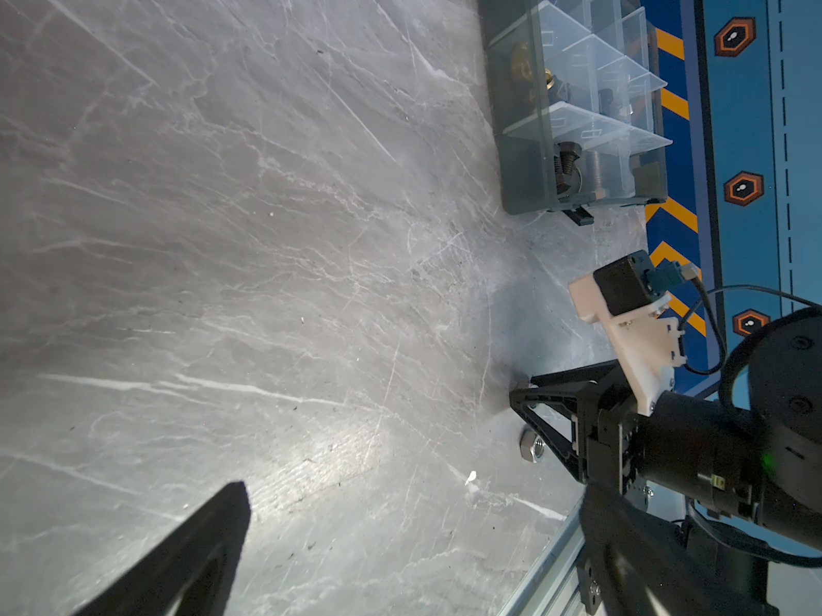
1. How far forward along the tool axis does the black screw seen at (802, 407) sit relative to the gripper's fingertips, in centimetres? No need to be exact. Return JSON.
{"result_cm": 5}
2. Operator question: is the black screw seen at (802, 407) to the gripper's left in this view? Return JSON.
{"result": false}
